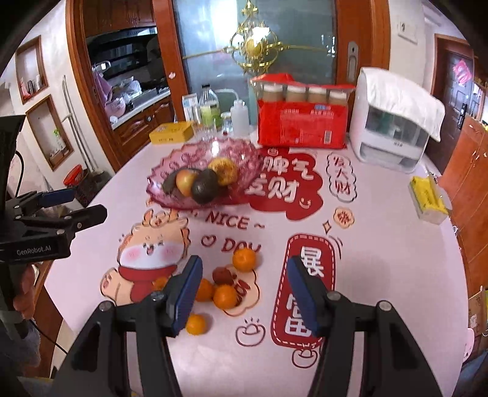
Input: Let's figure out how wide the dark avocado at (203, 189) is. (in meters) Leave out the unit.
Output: 0.070
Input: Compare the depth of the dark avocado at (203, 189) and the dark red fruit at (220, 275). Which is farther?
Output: dark avocado
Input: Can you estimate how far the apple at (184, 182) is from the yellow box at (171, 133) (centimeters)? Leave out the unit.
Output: 37.1
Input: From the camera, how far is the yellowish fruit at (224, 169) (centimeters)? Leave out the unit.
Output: 41.5
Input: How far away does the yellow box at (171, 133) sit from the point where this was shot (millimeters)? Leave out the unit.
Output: 635
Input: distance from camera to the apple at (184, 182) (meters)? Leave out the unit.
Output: 0.391
